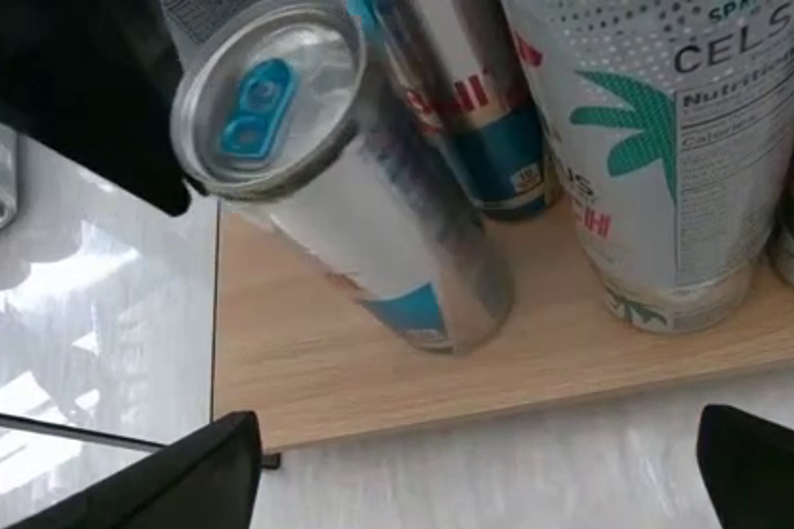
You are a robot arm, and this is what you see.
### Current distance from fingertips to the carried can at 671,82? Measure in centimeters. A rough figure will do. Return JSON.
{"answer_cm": 7}

